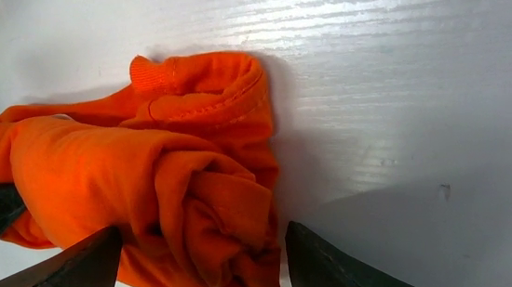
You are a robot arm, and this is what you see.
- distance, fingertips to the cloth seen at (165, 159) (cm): 3.8
